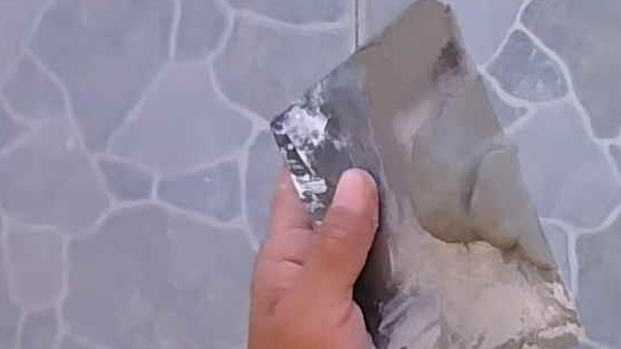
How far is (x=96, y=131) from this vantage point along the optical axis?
1.887ft

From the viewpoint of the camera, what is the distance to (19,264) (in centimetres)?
58.3

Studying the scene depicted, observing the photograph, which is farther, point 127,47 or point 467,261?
point 127,47

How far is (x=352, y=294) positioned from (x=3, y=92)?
453 millimetres

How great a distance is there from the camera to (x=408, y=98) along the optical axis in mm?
257

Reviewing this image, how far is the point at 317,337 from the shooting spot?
23.5cm

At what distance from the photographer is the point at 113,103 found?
0.568m

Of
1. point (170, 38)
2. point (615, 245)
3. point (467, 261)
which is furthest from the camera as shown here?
point (170, 38)

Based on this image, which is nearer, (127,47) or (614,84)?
(614,84)

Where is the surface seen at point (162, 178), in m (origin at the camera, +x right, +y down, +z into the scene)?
(-0.110, 0.005, 0.549)

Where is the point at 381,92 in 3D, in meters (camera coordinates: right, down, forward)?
(0.030, -0.033, 0.264)

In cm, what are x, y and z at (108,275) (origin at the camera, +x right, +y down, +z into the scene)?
(-15.3, 8.2, 55.5)

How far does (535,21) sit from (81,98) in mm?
368

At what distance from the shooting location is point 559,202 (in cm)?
44.9

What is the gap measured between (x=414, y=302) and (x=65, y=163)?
405 millimetres

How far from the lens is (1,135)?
60.4 cm

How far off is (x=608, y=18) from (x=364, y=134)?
28.6cm

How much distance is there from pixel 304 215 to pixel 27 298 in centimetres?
37.4

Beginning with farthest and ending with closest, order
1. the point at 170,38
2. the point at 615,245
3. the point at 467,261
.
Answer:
the point at 170,38, the point at 615,245, the point at 467,261

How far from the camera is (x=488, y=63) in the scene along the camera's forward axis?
0.472 metres

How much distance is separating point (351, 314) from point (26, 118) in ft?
1.426

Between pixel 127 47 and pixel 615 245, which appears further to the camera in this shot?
pixel 127 47

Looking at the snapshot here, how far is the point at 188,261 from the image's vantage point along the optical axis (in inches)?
21.23
